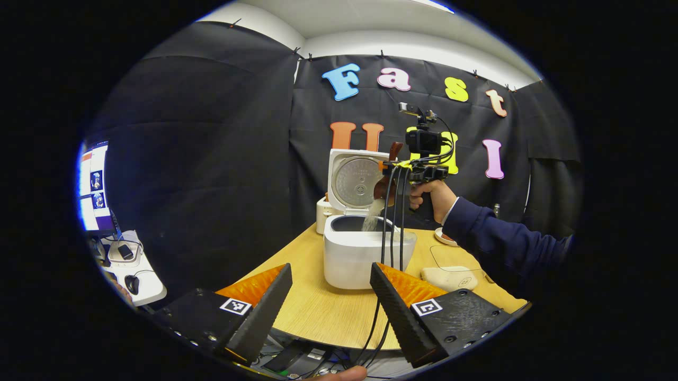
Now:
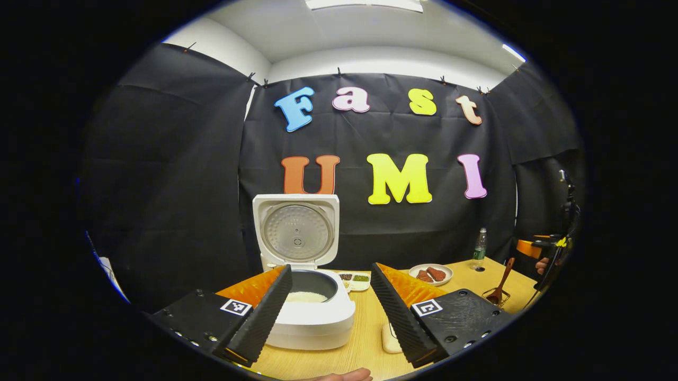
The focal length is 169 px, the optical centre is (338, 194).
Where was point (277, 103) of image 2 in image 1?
[325, 75]
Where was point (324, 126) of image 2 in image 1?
[369, 98]
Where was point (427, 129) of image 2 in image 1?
[459, 113]
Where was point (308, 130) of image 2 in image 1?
[354, 101]
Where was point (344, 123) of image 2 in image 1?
[388, 97]
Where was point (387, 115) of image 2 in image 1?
[426, 96]
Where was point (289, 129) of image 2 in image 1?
[337, 98]
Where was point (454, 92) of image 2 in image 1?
[484, 85]
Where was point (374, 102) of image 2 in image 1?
[414, 84]
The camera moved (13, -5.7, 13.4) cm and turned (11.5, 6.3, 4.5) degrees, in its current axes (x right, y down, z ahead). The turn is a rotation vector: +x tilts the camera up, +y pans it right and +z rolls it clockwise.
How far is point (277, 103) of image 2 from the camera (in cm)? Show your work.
Same point in image 1: (325, 75)
Lens distortion: too large to triangulate
Estimated depth: about 90.0 cm
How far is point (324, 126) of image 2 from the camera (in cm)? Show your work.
Same point in image 1: (369, 98)
Lens distortion: too large to triangulate
Estimated depth: about 88.4 cm
